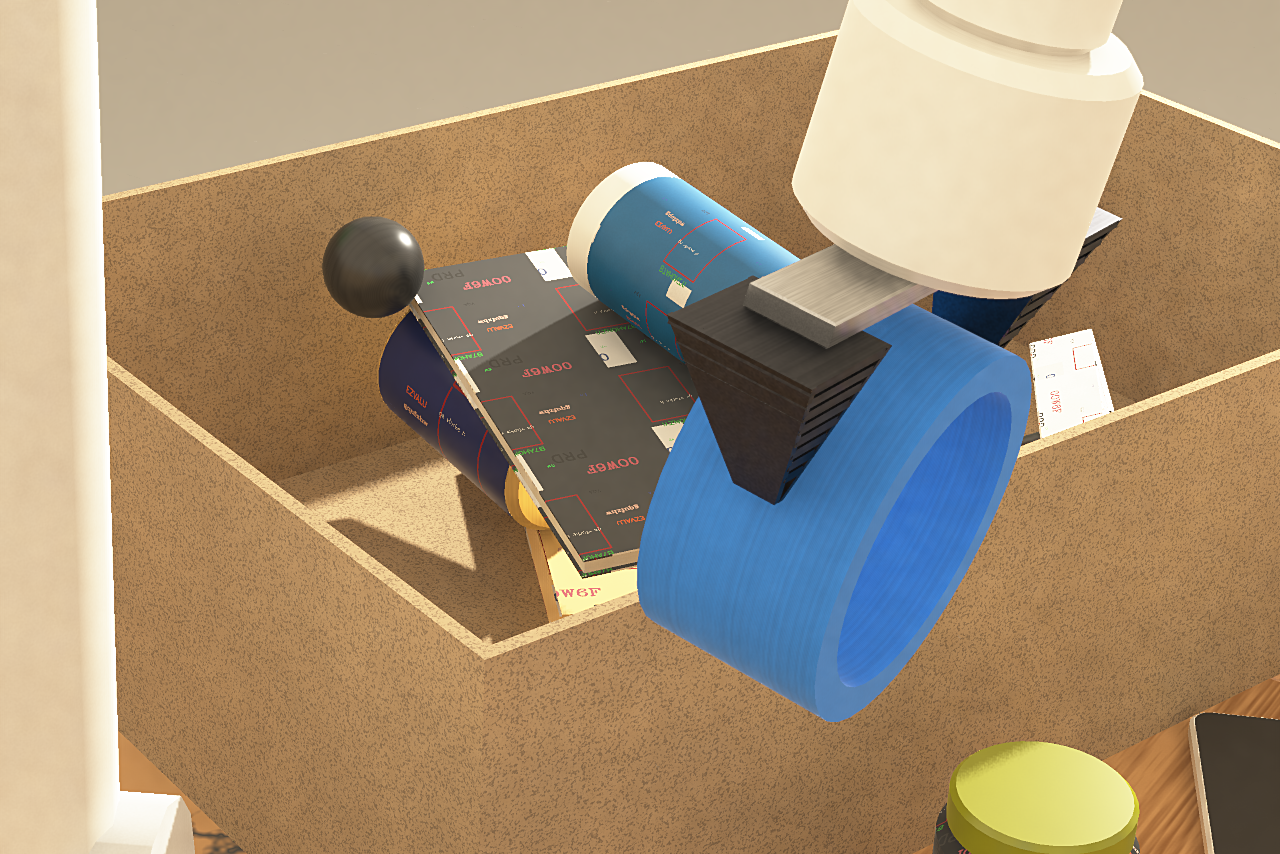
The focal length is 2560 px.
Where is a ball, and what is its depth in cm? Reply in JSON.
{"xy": [373, 267], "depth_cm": 114.7}
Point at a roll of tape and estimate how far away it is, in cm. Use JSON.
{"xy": [826, 526], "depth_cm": 54.6}
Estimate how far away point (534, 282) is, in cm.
119.5
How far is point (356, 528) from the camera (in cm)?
121.7
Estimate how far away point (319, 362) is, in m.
1.241
